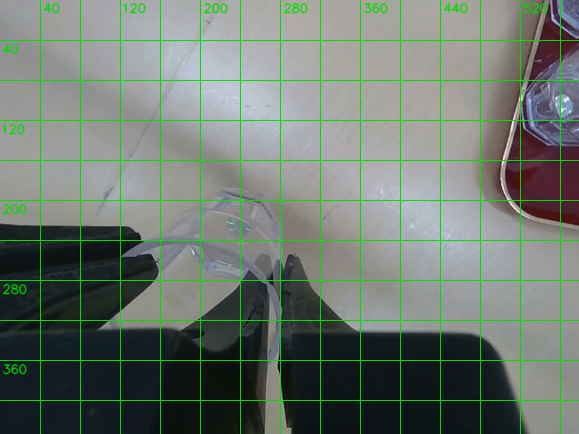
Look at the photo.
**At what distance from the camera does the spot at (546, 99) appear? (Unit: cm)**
20.6

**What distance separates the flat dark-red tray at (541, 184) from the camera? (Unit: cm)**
21.9

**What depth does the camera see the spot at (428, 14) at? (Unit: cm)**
21.9

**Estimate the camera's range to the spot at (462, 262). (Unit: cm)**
23.4

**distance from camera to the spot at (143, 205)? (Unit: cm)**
25.3

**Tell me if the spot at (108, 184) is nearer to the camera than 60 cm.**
yep

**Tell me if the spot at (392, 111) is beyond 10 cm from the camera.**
yep

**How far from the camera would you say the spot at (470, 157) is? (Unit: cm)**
22.6

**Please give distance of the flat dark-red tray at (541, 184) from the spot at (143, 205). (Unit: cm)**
26.2

